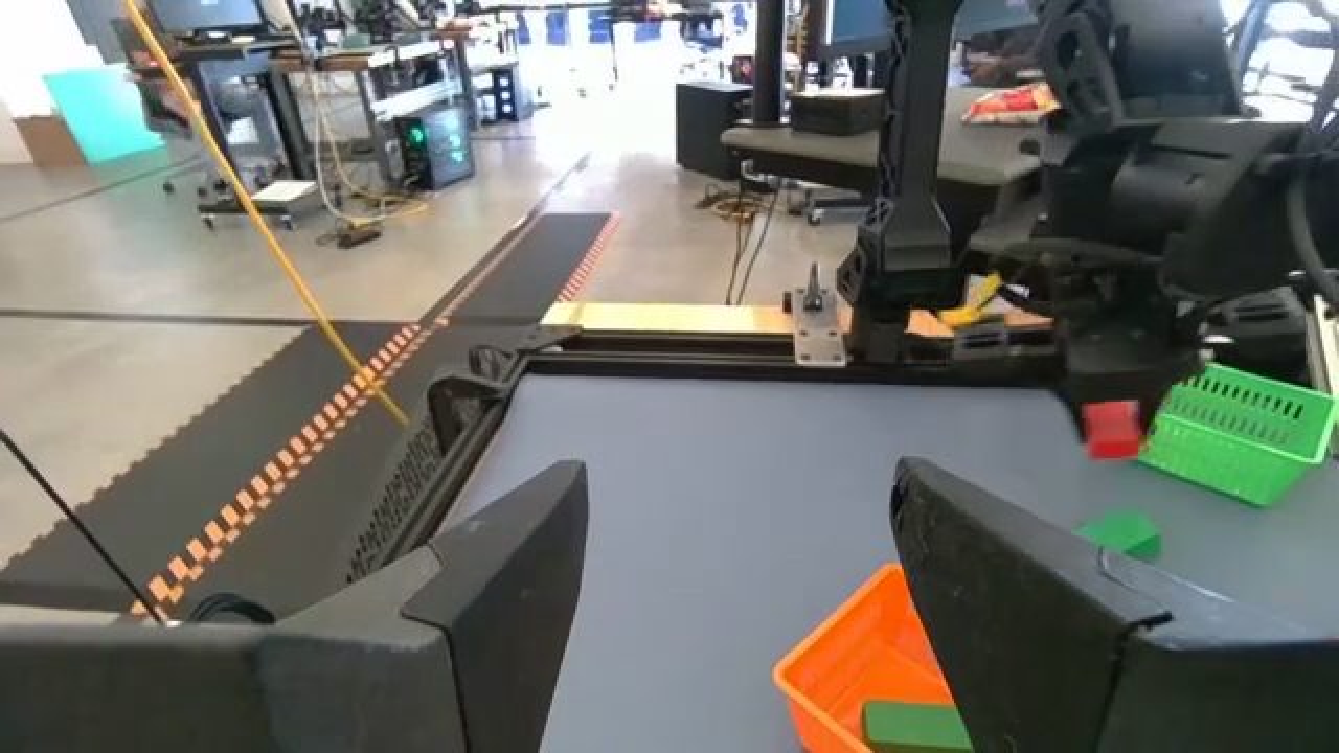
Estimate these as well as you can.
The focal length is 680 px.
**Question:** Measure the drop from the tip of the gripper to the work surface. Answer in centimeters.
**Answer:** 29.4 centimetres

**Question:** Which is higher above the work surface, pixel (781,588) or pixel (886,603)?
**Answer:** Pixel (886,603)

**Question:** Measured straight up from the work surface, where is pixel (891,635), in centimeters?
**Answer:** 1.9 centimetres

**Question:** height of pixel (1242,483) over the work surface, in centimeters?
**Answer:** 1.9 centimetres

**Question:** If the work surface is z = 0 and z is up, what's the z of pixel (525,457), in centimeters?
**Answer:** 0.0 centimetres

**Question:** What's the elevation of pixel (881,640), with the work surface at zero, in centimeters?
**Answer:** 1.9 centimetres

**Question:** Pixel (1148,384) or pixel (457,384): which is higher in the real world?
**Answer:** Pixel (1148,384)

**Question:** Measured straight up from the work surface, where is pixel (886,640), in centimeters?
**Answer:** 1.7 centimetres

